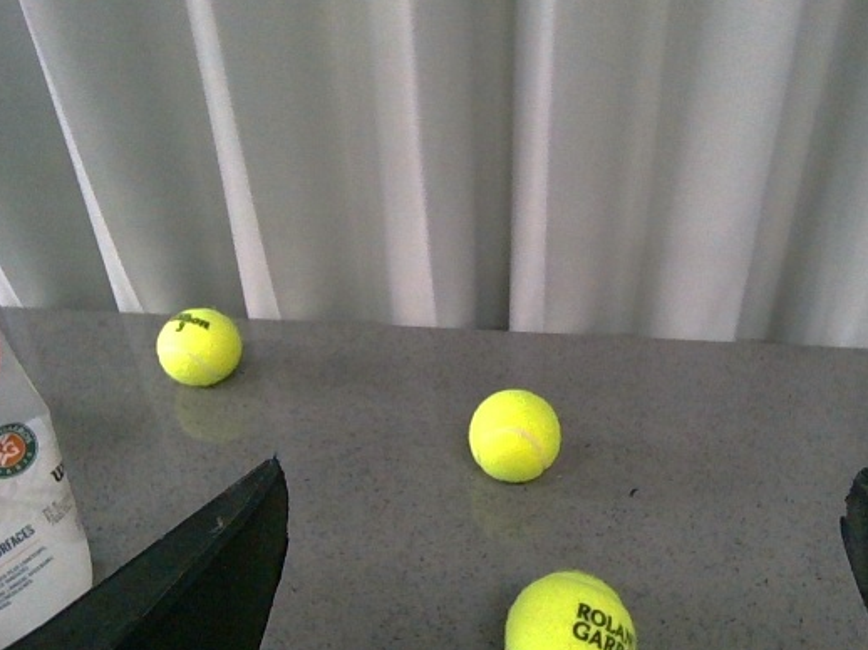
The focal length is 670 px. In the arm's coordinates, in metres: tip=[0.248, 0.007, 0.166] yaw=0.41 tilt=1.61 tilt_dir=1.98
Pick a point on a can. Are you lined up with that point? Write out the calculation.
Can: at (27, 567)
Where the gripper would land if lowered vertically: below the picture
Offset right in the picture ≈ -0.256 m
Offset up in the picture ≈ 0.164 m
Picture right, in the arm's axes = (cos(yaw), sin(yaw)) = (cos(0.41), sin(0.41)) = (0.917, 0.399)
Picture up, in the arm's axes = (-sin(yaw), cos(yaw)) = (-0.399, 0.917)
Move = offset right × picture right + offset up × picture up = -0.256 × (0.917, 0.399) + 0.164 × (-0.399, 0.917) = (-0.300, 0.048) m
New position = tip + move = (0.248, 0.007) + (-0.300, 0.048) = (-0.052, 0.055) m
Length of the move = √((-0.300)² + 0.048²) = 0.304 m
Lined up (within 0.02 m)? 0.304 ≥ 0.02, so no
